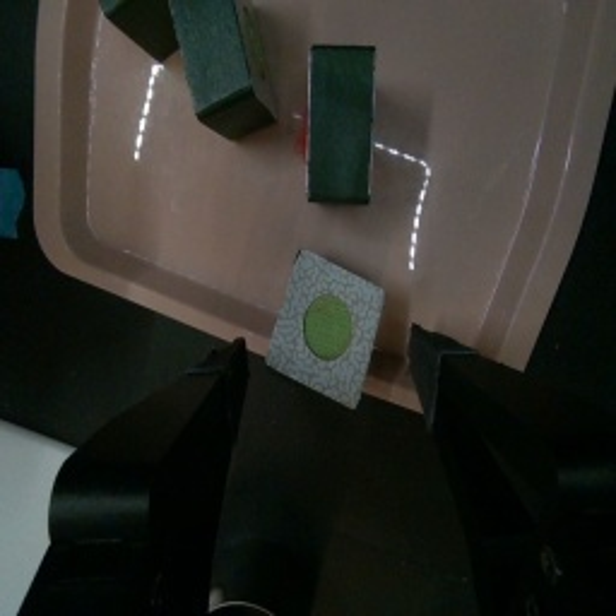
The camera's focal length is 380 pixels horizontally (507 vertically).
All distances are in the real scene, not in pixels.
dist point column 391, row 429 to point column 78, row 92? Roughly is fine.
It comes to 7 inches.
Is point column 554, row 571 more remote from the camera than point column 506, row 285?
No.
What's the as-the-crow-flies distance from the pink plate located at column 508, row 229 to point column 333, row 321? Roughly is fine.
Close to 3 inches.
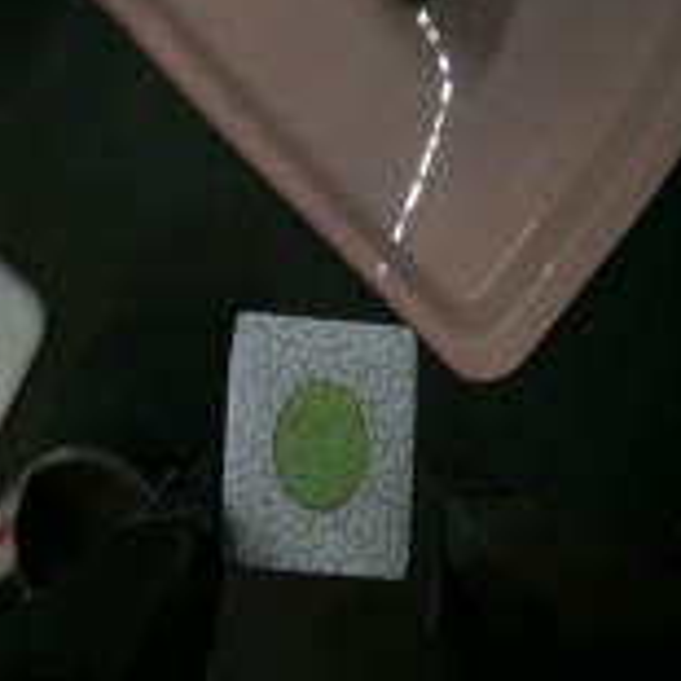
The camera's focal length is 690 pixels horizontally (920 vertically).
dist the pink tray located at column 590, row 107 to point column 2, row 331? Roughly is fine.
It comes to 8 inches.
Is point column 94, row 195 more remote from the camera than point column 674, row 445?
No.
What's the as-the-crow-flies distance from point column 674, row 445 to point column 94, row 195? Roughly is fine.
Close to 8 inches.
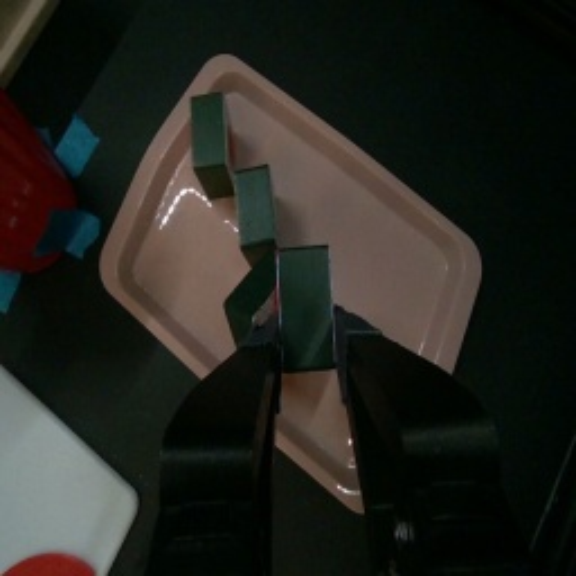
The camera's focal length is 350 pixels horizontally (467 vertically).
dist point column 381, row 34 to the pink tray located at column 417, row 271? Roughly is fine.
It comes to 5 inches.
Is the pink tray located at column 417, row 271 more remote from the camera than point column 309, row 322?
Yes.
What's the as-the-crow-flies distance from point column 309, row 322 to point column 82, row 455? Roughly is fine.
Close to 7 inches.
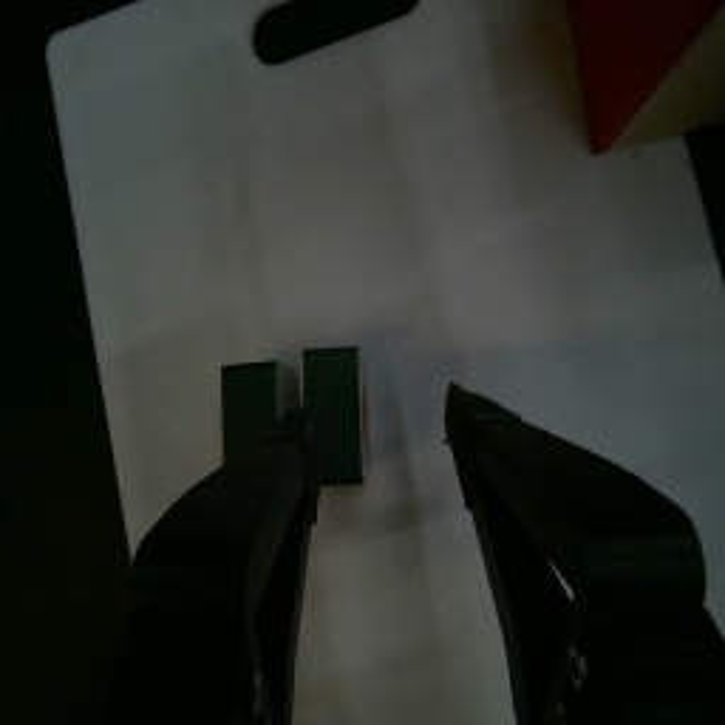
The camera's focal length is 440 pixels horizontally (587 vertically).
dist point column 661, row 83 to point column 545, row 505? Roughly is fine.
It comes to 5 inches.
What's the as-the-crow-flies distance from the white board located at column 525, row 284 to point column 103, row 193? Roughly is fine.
Close to 8 inches.
